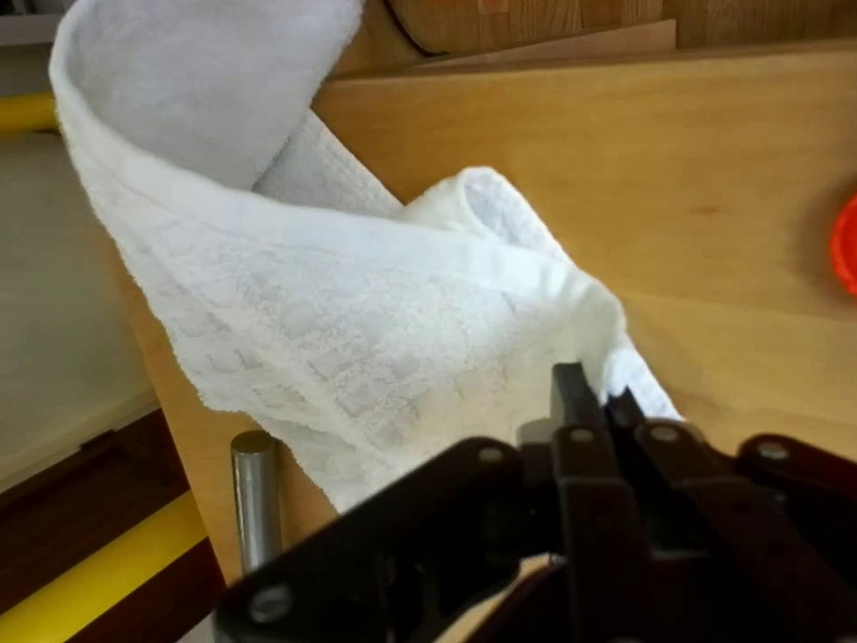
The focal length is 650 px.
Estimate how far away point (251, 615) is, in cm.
8.2
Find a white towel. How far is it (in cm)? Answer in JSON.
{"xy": [379, 330], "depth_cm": 19.4}
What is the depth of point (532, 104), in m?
0.18
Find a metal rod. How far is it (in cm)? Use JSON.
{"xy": [256, 499], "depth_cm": 33.8}
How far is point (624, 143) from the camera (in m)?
0.17
